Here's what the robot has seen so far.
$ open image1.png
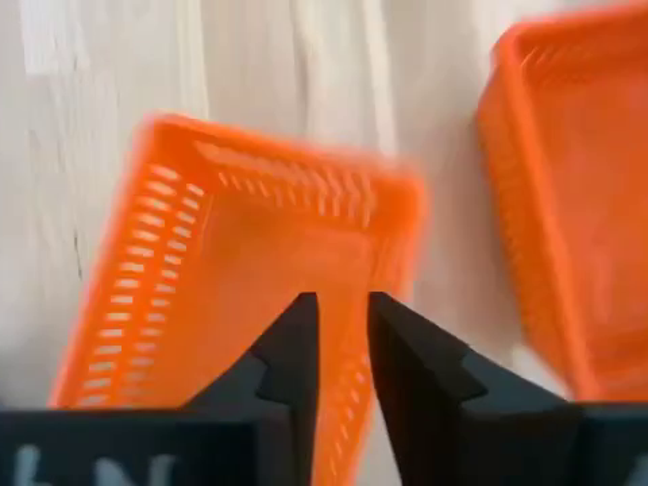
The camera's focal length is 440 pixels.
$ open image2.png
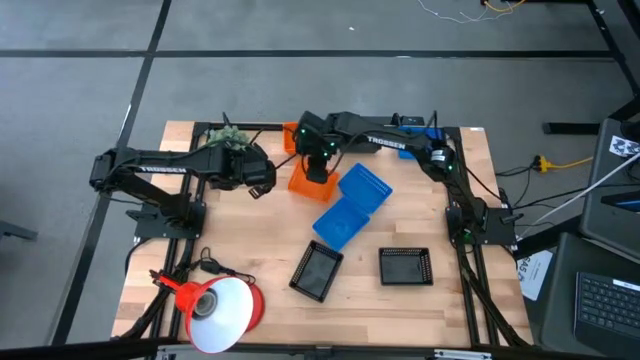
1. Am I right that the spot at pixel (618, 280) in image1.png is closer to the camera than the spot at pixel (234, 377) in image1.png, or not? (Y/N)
N
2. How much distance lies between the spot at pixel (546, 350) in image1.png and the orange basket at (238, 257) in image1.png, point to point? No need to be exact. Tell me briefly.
Estimated: 154 mm.
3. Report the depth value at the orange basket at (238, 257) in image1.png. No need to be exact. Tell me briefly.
I'd say 227 mm.
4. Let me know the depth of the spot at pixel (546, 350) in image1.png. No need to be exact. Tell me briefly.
Around 206 mm.
